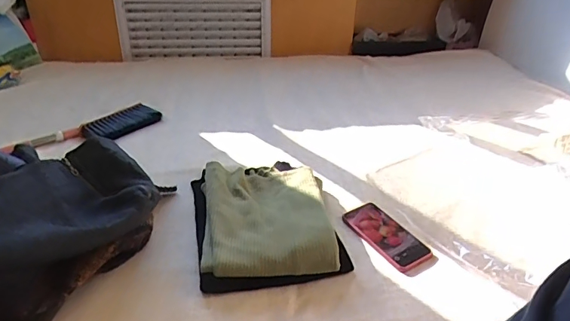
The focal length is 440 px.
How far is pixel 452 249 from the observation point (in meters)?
0.74

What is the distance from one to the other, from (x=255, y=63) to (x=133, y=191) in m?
0.84

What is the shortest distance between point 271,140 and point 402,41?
2.121 ft

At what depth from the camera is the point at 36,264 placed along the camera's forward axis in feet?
1.81

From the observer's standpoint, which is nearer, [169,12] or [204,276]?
[204,276]

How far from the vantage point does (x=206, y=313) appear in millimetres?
635

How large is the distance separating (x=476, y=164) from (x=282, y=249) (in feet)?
1.60

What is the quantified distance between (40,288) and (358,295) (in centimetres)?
44.4

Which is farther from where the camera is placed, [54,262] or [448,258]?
[448,258]

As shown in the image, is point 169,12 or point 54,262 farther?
point 169,12

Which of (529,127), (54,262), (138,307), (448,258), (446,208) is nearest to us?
(54,262)

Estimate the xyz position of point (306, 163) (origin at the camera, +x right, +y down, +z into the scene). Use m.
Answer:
(0.049, 0.006, 0.990)

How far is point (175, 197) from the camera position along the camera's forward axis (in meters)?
0.85

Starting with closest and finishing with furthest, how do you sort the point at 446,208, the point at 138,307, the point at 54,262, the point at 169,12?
the point at 54,262
the point at 138,307
the point at 446,208
the point at 169,12

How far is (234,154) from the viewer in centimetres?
101.7

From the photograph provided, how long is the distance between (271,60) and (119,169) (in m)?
0.79

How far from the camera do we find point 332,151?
1.19 metres

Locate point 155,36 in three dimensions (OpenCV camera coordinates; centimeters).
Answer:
(-45.1, -43.3, 152.2)

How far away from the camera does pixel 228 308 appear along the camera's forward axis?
64.4 cm

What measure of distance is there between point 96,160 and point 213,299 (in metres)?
0.31

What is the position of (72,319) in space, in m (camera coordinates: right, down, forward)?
(-0.293, 0.220, 0.601)

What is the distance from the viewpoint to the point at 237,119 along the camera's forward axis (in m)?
1.19

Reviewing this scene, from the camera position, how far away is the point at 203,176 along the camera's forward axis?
866 mm
